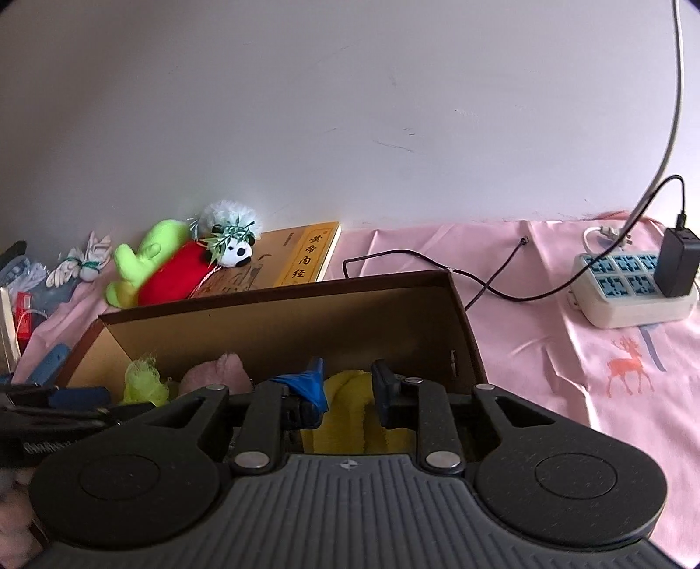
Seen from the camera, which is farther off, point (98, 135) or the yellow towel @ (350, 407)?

point (98, 135)

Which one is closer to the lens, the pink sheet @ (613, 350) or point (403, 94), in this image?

the pink sheet @ (613, 350)

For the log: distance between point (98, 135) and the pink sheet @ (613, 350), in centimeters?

86.9 cm

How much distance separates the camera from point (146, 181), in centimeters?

51.2 cm

